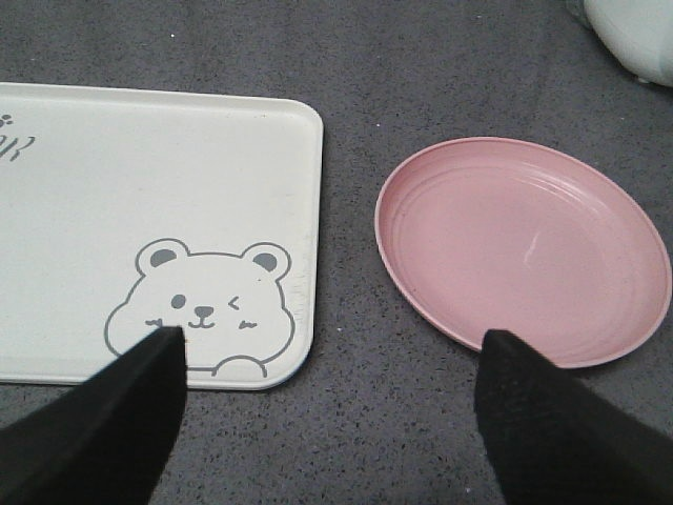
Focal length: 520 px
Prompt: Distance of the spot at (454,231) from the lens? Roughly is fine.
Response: 38 centimetres from the camera.

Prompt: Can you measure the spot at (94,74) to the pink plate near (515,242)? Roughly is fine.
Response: The distance is about 41 centimetres.

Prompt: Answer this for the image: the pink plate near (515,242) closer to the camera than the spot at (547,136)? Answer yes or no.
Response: yes

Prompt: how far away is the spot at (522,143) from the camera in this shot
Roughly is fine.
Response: It's 42 centimetres away.

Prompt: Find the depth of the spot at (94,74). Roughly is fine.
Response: Approximately 49 centimetres.

